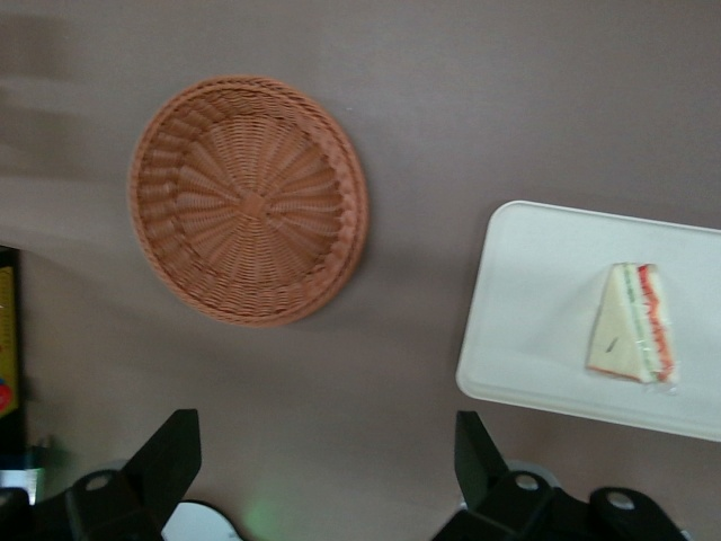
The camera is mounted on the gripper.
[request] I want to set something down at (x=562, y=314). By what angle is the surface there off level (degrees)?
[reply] 0°.
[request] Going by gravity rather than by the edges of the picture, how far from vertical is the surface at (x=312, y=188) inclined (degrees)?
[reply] 90°.
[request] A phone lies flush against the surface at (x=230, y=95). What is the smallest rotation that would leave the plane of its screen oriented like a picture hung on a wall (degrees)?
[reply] 29°.
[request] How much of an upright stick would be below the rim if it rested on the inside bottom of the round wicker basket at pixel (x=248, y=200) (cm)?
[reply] 5 cm.
